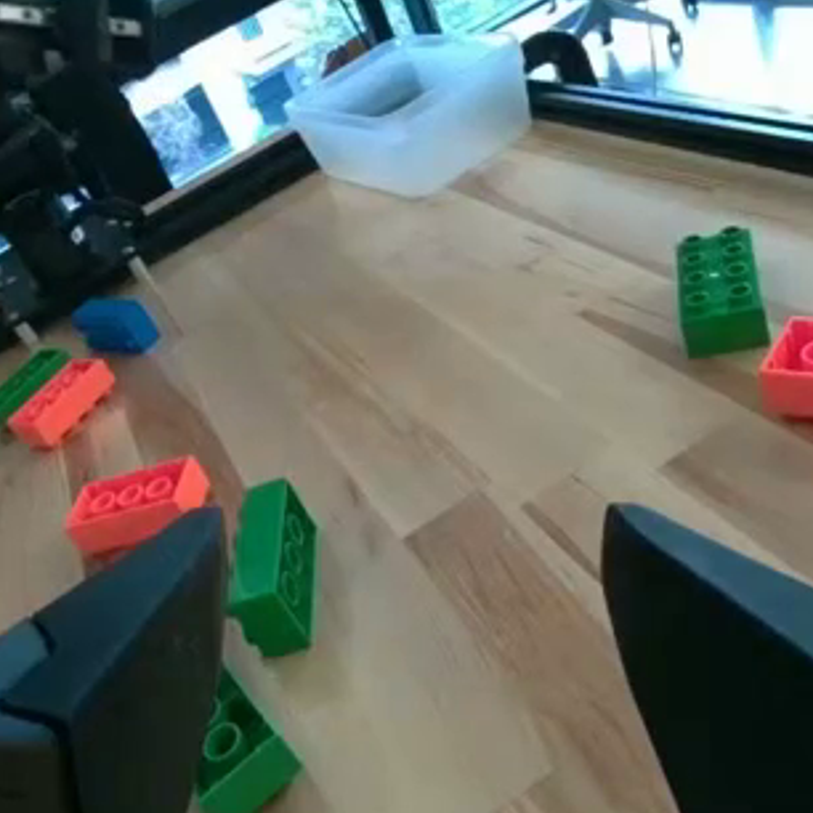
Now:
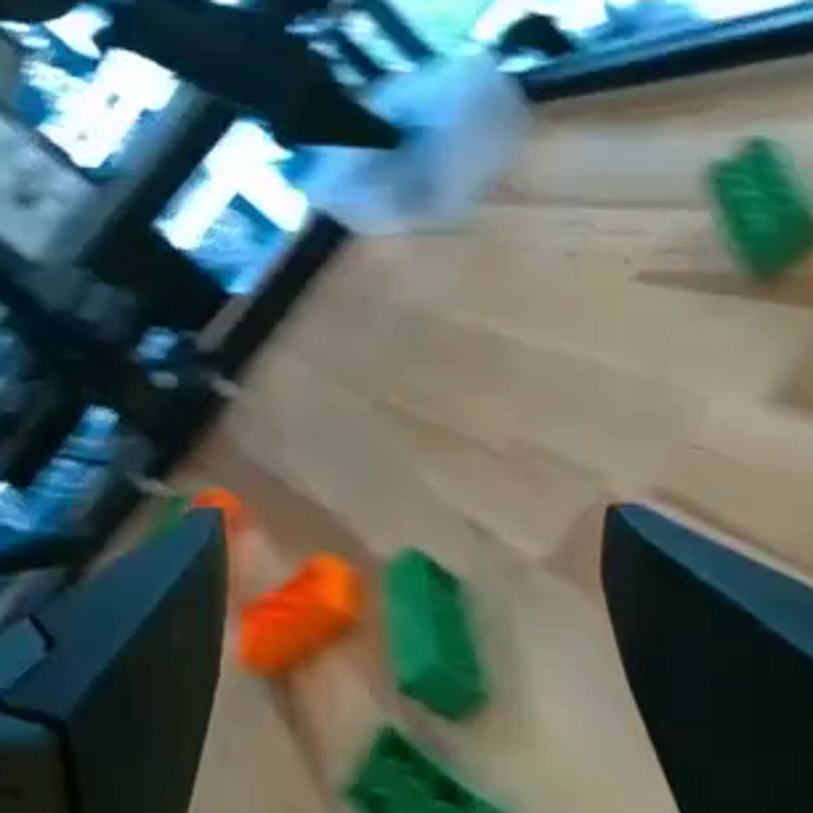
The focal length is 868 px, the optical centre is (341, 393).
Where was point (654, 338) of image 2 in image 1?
[577, 372]
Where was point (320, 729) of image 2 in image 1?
hidden
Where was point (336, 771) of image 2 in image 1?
hidden
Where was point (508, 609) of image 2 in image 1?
[354, 569]
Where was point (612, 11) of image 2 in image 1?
[617, 72]
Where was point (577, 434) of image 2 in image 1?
[475, 433]
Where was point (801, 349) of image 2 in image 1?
[707, 430]
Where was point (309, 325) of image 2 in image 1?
[244, 239]
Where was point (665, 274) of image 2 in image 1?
[607, 320]
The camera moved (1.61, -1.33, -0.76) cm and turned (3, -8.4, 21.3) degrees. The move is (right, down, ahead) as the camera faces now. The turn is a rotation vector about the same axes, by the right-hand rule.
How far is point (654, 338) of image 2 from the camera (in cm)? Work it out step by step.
Same point in image 1: (577, 372)
Lens distortion: small
Without the rotation = (577, 372) rotated by (-3, 8.4, -21.3) degrees = (700, 304)
Disparity in x = 700 - 654 = 46 px
Pixels from centre = 700 - 341 = 359 px
Depth = (focal length × move right - pixels from centre × move ahead) / disparity = (868 × 1.61 - 359 × (-0.76)) / 46 = (1397.48 - (-272.84)) / 46 = 1670.32 / 46 = 36.3 cm
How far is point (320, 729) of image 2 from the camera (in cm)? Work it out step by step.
Same point in image 1: hidden, so can't triangulate
Depth ≈ 38.0 cm
